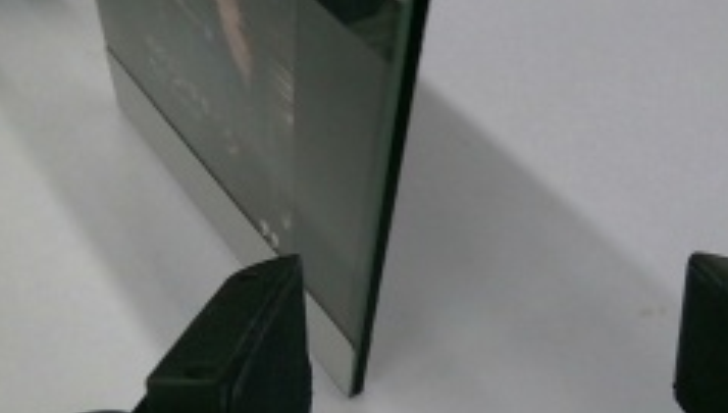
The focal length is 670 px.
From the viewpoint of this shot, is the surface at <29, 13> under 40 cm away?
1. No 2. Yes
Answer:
2.
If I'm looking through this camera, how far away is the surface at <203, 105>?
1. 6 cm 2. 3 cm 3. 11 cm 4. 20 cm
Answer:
4.
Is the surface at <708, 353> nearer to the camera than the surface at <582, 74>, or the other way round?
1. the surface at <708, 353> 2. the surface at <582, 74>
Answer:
1.
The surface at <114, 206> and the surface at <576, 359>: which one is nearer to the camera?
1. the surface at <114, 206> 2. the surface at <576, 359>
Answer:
2.
